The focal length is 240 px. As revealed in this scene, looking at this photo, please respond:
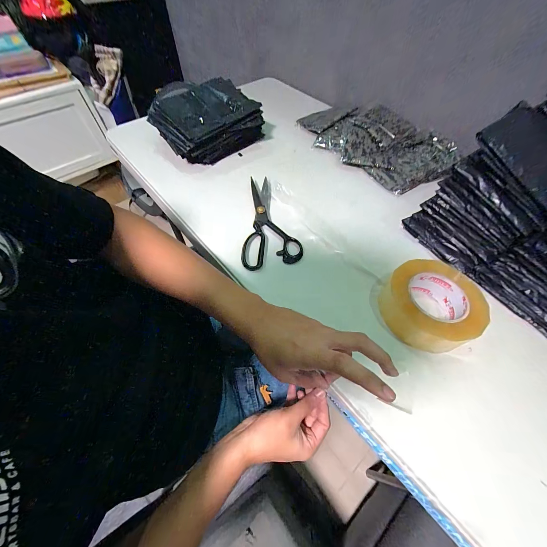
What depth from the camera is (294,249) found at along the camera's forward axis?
447 millimetres

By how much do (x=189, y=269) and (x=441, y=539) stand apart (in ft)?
2.403

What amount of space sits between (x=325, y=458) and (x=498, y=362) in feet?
2.535

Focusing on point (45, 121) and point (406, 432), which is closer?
point (406, 432)

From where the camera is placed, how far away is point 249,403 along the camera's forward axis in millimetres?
441

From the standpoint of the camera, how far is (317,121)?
654 mm

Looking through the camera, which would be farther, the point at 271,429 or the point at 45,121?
the point at 45,121

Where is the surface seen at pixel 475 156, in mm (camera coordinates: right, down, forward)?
(280, -162, 336)

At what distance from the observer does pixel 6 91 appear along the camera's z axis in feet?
3.346

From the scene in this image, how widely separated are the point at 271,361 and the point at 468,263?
0.372m

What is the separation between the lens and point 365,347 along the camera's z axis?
0.257m

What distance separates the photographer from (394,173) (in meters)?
0.549

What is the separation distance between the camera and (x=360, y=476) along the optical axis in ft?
2.705

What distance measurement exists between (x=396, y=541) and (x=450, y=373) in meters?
0.502

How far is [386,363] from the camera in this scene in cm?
25.6

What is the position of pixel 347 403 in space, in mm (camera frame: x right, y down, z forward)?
(96, 168, 313)

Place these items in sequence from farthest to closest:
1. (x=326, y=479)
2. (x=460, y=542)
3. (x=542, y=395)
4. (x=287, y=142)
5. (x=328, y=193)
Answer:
(x=326, y=479) > (x=287, y=142) > (x=328, y=193) > (x=542, y=395) > (x=460, y=542)

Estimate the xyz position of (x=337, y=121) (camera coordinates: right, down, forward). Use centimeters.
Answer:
(16.3, -38.8, 62.0)

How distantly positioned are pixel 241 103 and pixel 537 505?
803 mm

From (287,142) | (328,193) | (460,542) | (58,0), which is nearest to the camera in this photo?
(460,542)

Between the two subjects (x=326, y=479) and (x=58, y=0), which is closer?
(x=326, y=479)

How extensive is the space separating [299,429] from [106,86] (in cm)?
153.0

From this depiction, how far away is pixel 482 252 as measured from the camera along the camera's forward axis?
390mm
